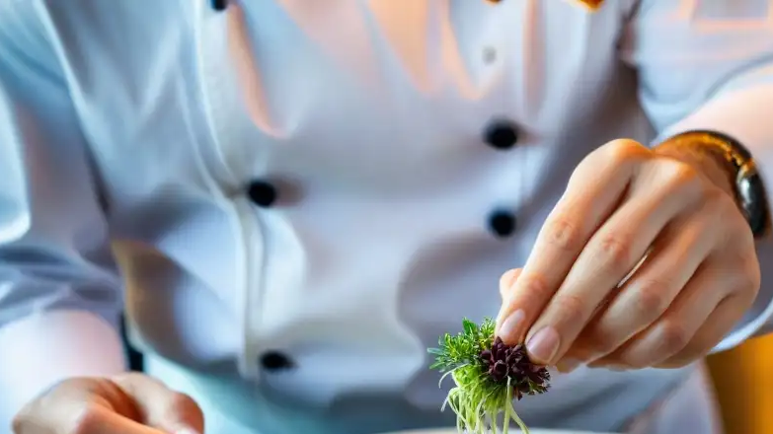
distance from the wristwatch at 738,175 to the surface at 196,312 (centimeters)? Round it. 30 cm
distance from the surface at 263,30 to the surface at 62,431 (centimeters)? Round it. 24 cm
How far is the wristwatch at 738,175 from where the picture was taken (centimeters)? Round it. 79 cm
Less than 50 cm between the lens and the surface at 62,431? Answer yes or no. no
